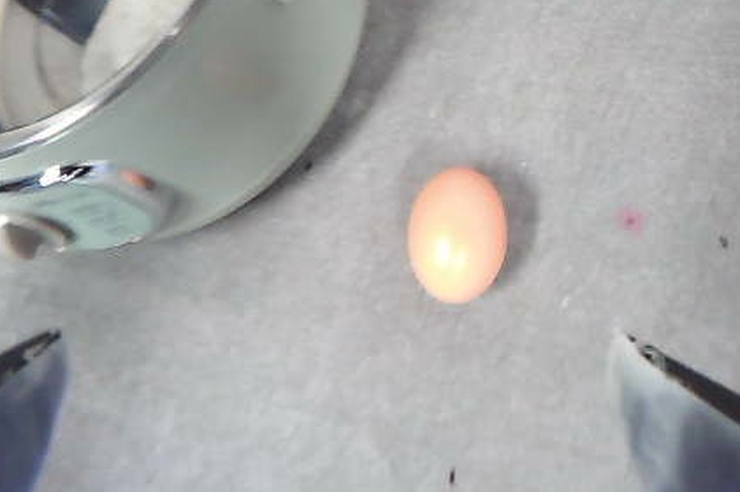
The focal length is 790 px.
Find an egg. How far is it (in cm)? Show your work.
Position in the image: (457, 234)
Edge pixels: (457, 167), (457, 303)
Size in the image = 303 - 167 = 136 px
Physical size ≈ 5.8 cm
Distance from the camera = focal length × physical size / size in the image = 790 × 5.8 / 136 = 33.7 cm
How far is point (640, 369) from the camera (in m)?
0.124
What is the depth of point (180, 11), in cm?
28.3
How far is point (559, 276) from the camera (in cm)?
34.6
